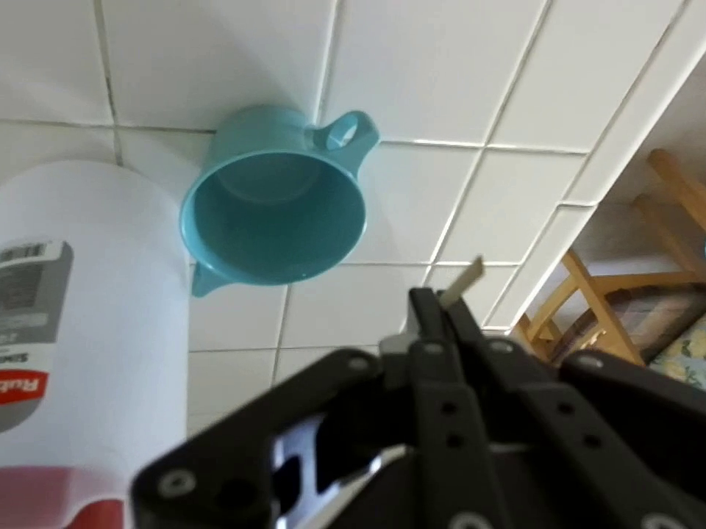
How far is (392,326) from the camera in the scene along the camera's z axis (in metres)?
0.483

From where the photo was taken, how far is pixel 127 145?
304mm

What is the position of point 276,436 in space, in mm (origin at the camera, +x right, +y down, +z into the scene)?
(-14, 31, 96)

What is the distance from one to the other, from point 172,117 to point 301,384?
0.759 feet

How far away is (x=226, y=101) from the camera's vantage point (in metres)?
0.295

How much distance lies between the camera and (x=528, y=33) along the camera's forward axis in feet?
0.962

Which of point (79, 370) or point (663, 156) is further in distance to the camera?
point (663, 156)

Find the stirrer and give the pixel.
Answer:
(463, 283)

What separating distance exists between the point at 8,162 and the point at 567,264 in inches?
58.35

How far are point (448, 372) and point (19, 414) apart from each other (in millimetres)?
160

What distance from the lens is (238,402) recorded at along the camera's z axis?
537 millimetres

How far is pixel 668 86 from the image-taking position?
13.16 inches

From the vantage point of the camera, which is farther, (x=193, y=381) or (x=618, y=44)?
(x=193, y=381)

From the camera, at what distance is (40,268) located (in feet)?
0.779

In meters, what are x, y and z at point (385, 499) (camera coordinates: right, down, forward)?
(0.005, 0.037, 0.085)

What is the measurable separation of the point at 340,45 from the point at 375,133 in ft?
0.169

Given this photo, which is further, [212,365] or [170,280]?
[212,365]

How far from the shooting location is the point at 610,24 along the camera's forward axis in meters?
0.297
